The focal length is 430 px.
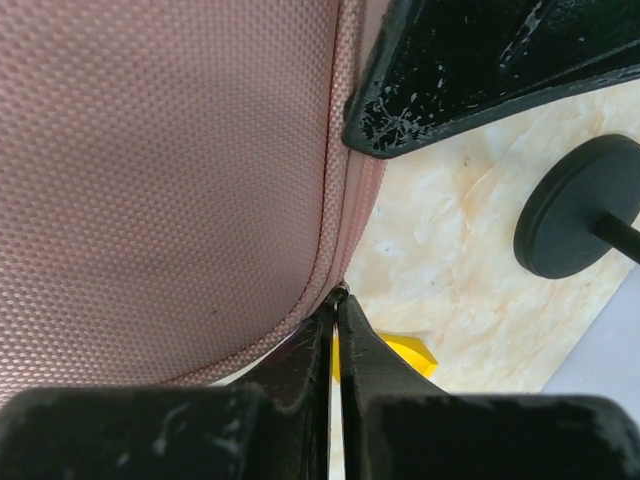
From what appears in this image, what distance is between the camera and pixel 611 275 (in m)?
0.379

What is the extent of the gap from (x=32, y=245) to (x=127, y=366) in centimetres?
3.9

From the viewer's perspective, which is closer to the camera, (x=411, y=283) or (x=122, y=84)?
(x=122, y=84)

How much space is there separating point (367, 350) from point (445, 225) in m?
0.178

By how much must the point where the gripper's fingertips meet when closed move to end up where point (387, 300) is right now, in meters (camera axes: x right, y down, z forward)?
(0.037, 0.017, 0.125)

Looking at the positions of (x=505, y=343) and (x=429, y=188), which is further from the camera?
(x=505, y=343)

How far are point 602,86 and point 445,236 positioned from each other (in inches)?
7.36

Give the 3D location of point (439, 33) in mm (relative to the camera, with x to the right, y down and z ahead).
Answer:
(22, -38, 78)

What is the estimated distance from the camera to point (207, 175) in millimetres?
109

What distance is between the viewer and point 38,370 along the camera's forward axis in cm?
10.9

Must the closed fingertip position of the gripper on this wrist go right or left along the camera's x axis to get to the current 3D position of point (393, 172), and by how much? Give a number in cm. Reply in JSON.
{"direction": "right", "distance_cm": 3.2}

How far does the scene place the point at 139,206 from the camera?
0.341ft

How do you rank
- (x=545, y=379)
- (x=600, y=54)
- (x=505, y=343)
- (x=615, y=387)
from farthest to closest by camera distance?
(x=545, y=379), (x=615, y=387), (x=505, y=343), (x=600, y=54)

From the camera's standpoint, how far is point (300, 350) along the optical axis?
93 millimetres

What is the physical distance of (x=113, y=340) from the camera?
0.373 ft

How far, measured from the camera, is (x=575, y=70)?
7.7 cm

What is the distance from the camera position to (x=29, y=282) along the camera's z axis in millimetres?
101

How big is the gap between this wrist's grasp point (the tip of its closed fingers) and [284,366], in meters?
0.065

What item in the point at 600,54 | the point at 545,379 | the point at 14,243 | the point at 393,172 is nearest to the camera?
the point at 600,54

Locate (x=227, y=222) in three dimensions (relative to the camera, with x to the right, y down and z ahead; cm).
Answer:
(-2.4, -0.5, 11.6)

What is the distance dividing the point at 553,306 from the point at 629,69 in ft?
1.125

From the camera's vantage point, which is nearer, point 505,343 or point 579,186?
point 579,186

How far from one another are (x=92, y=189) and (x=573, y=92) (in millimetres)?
102

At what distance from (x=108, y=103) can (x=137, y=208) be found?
0.024 metres

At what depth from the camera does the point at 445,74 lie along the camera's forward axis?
0.273 feet

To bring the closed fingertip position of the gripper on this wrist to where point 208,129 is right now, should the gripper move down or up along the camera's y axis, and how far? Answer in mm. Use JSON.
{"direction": "up", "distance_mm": 48}

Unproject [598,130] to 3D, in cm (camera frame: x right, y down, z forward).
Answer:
(17.5, -6.9, 25.9)
